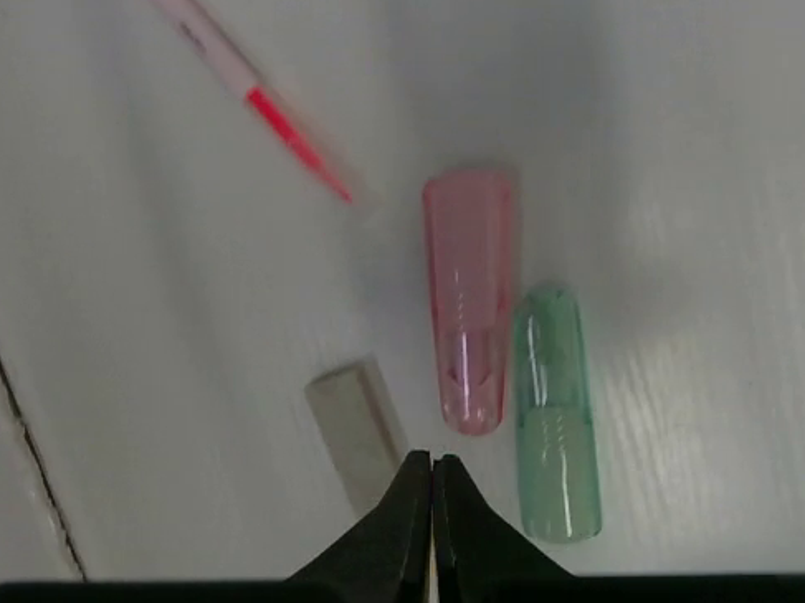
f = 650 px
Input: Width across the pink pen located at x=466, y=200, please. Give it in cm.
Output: approximately 2.5 centimeters
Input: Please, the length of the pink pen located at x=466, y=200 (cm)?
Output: approximately 8.4 centimeters
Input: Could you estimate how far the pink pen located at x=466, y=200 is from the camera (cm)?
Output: approximately 19.5 centimeters
